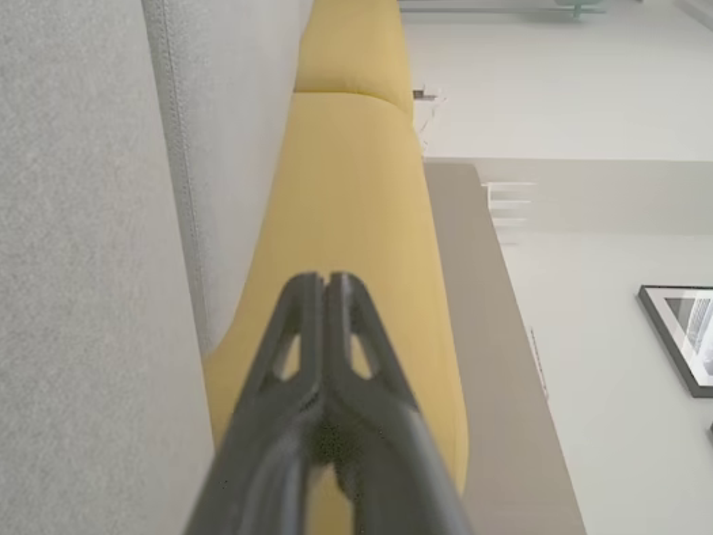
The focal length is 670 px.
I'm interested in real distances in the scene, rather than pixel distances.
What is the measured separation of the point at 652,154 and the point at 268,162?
5.185 feet

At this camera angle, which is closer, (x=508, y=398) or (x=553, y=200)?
(x=508, y=398)

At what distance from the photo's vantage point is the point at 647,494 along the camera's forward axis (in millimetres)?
1457

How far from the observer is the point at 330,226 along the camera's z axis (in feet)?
3.942

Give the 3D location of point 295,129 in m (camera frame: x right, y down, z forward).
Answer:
(-0.143, -0.321, 1.523)

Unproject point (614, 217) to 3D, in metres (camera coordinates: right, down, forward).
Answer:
(0.842, -0.165, 2.216)

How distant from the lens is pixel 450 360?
1.018m

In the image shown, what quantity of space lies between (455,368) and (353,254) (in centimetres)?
25.9

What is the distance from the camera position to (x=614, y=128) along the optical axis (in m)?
2.310

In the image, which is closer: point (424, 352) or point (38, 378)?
point (38, 378)

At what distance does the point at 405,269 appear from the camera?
112.4 centimetres

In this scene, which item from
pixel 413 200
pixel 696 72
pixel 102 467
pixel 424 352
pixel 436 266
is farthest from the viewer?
pixel 696 72

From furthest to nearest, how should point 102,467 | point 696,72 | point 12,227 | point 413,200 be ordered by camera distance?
point 696,72 → point 413,200 → point 102,467 → point 12,227

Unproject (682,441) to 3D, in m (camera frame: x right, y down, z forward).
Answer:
(0.746, 0.400, 1.577)

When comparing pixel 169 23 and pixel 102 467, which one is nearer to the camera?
pixel 102 467

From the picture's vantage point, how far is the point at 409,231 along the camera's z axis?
1232 mm

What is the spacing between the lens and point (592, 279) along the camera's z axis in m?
2.064

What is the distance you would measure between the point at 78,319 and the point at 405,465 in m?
0.250

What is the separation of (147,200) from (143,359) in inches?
3.68

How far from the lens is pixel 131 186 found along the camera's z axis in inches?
13.89

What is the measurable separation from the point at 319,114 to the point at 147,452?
1.308 m

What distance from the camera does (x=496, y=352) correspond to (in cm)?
142.3

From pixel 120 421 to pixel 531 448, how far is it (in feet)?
3.329
